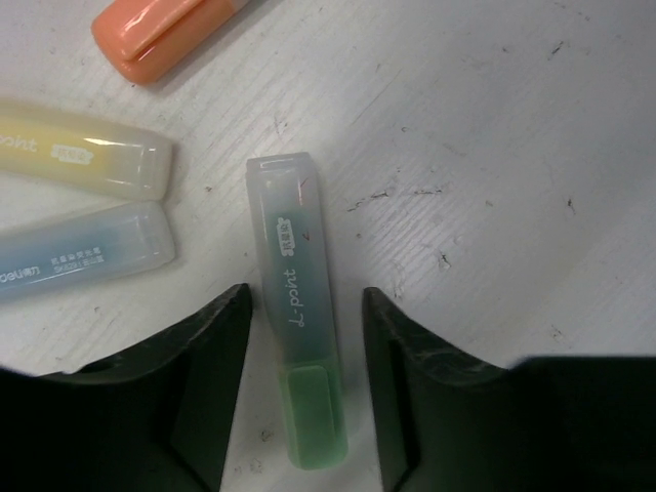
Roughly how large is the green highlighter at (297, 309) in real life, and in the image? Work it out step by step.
Real size ≈ 11.5 cm
Endpoints: (279, 155), (316, 468)
Size in pixels = √((316 − 279)² + (468 − 155)²) = 315 px
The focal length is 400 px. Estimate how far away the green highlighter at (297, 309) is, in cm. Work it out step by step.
Depth = focal length × real size ÷ size in pixels = 400 × 11.5 ÷ 315 = 14.6 cm
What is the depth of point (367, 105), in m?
0.140
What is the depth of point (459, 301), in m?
0.155
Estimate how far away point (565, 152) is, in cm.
14.6
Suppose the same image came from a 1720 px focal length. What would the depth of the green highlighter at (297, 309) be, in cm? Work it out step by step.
Depth = focal length × real size ÷ size in pixels = 1720 × 11.5 ÷ 315 = 62.8 cm
